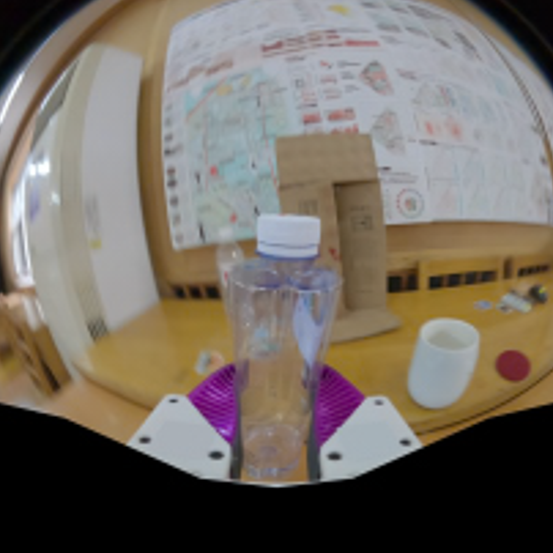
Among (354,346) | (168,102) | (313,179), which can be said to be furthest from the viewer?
(168,102)

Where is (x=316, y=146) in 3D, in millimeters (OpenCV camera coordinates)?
(81, -263, 430)

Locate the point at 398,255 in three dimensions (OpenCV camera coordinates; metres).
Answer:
(0.362, -0.059, 0.646)

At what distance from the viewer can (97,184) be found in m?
0.537

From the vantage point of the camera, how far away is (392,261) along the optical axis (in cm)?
65.5

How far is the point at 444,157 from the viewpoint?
1.664 ft

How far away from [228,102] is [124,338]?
0.781 m

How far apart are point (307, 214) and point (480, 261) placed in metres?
0.606

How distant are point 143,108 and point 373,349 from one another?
1141 millimetres

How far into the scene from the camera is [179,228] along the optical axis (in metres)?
0.780

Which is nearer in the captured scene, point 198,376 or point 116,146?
point 198,376

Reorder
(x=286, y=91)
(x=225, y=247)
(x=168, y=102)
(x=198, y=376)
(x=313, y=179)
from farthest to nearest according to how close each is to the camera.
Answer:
(x=168, y=102), (x=286, y=91), (x=225, y=247), (x=313, y=179), (x=198, y=376)

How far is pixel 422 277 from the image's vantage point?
0.605m

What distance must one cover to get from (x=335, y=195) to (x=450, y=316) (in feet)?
1.246

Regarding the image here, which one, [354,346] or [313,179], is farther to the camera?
[313,179]

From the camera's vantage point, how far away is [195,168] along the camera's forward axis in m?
0.707

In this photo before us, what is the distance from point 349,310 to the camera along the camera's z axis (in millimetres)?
545

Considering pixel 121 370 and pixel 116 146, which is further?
pixel 116 146

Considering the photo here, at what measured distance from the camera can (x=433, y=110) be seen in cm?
46.7

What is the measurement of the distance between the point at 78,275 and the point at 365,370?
719 millimetres

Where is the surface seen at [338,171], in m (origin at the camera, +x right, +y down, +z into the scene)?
(0.125, -0.213, 0.441)

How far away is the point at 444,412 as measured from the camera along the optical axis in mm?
209

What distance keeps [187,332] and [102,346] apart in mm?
255
